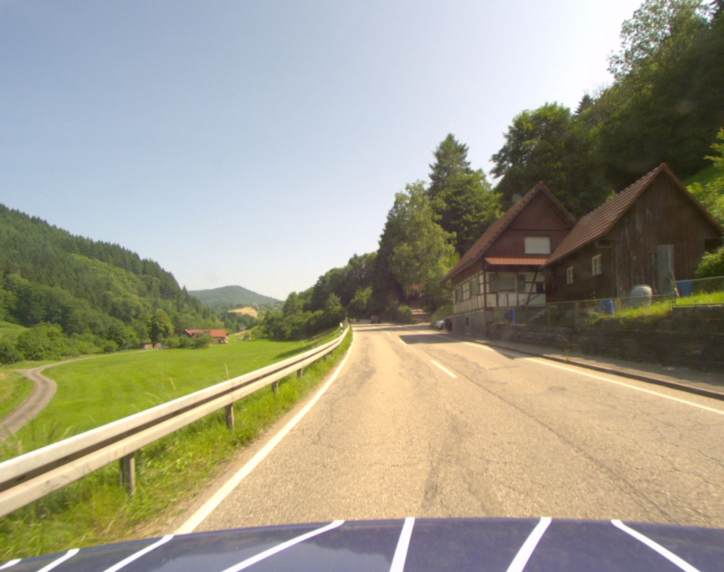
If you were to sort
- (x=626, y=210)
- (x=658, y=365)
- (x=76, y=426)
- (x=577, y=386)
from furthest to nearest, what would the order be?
(x=76, y=426), (x=626, y=210), (x=658, y=365), (x=577, y=386)

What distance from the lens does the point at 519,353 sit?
14.6 meters

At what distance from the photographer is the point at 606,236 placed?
12.7m

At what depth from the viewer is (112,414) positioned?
43.7 metres

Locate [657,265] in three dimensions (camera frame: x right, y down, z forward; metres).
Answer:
(10.44, -0.75, 12.99)

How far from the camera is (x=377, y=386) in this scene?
958cm

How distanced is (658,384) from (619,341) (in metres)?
3.35

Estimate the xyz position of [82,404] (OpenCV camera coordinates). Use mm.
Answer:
(-34498, 15172, 54573)

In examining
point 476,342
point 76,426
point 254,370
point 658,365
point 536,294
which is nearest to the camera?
point 658,365

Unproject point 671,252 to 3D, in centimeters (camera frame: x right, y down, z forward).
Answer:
(1089, -119, 1295)

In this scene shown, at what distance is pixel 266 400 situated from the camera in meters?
7.12

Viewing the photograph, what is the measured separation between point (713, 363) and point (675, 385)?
1087 mm

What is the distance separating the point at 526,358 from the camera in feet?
43.5

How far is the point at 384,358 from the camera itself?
16.0 m

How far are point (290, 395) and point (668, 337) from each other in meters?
9.01

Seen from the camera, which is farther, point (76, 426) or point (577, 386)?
point (76, 426)

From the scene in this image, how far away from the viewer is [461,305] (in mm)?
27811

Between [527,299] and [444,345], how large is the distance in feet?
19.8

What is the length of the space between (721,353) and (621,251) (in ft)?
21.8

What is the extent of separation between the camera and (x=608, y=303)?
11.5 meters

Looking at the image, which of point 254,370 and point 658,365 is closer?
point 658,365

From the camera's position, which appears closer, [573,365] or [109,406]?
[573,365]

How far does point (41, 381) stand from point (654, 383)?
101 m
